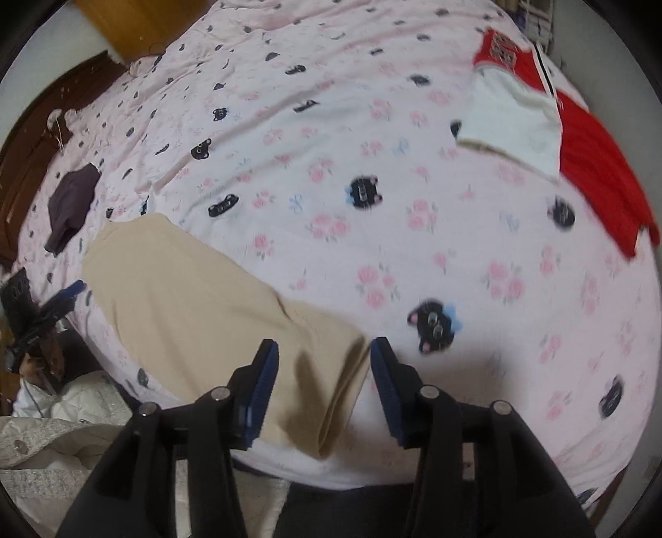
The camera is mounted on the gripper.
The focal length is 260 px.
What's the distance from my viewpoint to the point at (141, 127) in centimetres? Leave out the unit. 44.9
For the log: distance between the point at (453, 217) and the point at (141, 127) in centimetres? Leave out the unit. 73.2
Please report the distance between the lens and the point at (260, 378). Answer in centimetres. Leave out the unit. 8.6
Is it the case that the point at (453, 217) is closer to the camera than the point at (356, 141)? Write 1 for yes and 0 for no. 1
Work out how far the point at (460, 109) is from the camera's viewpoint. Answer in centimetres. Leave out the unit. 19.9
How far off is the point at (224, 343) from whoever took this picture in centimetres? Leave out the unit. 17.6
